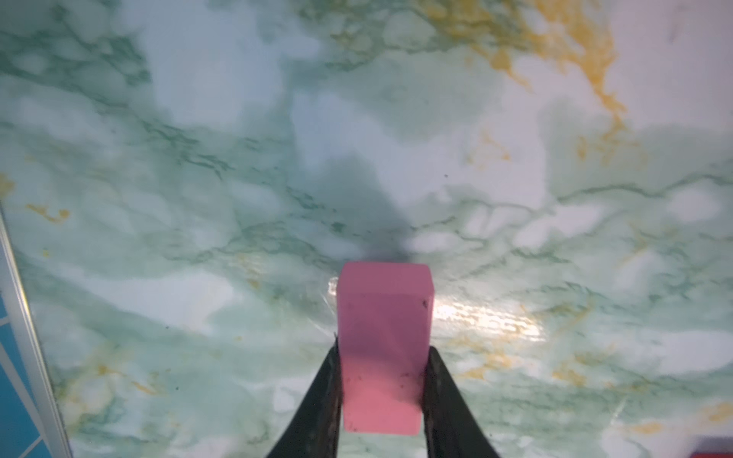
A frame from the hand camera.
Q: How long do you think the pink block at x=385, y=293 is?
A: about 5.9 centimetres
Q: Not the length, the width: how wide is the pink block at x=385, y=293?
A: about 2.8 centimetres
